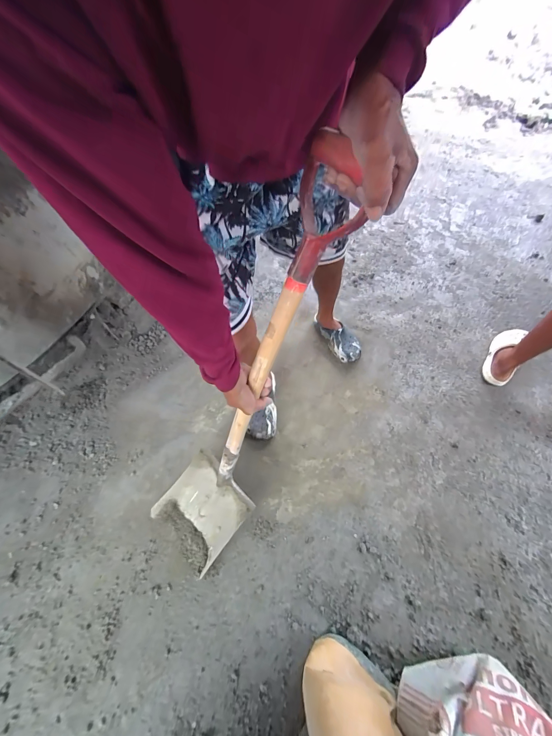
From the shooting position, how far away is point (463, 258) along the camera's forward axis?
1428 millimetres

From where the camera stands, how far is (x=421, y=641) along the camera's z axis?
749 millimetres

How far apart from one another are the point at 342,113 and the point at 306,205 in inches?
4.00

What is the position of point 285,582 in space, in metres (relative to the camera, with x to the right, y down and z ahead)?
(0.027, 0.598, 0.799)

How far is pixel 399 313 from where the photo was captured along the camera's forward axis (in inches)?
49.26

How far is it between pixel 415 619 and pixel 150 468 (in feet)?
2.887

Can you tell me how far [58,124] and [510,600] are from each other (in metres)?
1.248

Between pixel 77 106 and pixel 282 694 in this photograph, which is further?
pixel 282 694

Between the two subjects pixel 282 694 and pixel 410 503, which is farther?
pixel 410 503

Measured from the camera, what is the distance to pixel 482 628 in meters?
0.761

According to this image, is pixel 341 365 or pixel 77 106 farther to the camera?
pixel 341 365

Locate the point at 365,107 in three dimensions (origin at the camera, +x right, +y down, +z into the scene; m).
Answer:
(0.085, -0.249, 0.273)

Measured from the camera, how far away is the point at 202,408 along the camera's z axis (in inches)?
41.28

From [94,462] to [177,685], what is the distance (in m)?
0.647

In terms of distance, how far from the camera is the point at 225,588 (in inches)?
31.11

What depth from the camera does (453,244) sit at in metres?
1.488

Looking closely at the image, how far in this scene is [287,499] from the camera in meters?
0.886

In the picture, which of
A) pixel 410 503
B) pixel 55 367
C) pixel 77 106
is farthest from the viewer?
pixel 410 503

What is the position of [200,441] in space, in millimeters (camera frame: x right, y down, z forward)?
(-258, 249, 973)

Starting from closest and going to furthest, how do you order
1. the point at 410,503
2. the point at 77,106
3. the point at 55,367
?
the point at 77,106 → the point at 55,367 → the point at 410,503

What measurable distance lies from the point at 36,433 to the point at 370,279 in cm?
150.0

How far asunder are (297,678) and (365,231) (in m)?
1.786

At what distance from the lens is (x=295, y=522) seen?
861 mm
